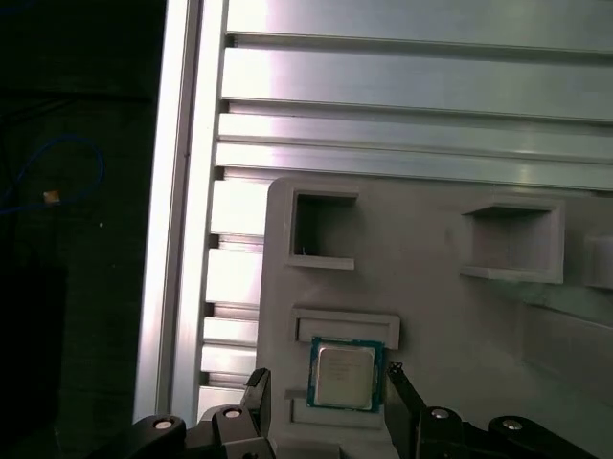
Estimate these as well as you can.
Which of the spot at (476, 328) and the spot at (102, 422) is at the greater distance from the camera? The farther one is the spot at (102, 422).
How much is the distance from the spot at (397, 355) to the spot at (414, 185) in cm? approx 9.5 centimeters
Report the depth value at the spot at (397, 355). Report lengths in cm. About 20.7 centimeters.
Distance from the spot at (311, 76) to the spot at (510, 79) in cm? I get 11.5 centimeters.
